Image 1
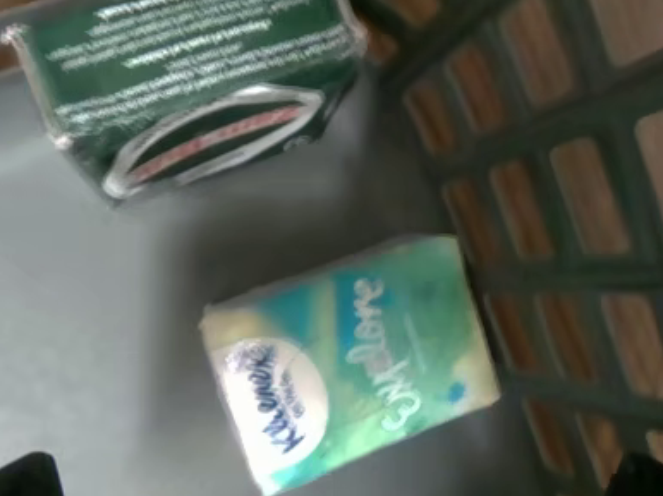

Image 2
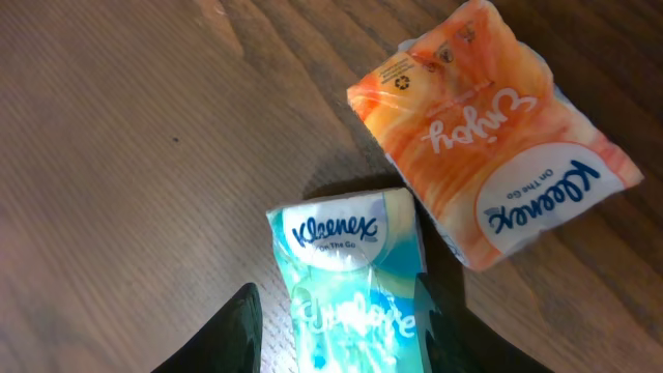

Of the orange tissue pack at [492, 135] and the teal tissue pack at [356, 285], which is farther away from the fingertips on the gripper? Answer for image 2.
the orange tissue pack
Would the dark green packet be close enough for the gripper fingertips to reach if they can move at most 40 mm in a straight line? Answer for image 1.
no
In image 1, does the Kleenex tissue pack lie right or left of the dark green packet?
right
